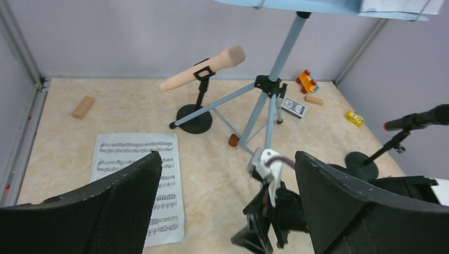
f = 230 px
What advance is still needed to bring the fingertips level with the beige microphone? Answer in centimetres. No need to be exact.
38
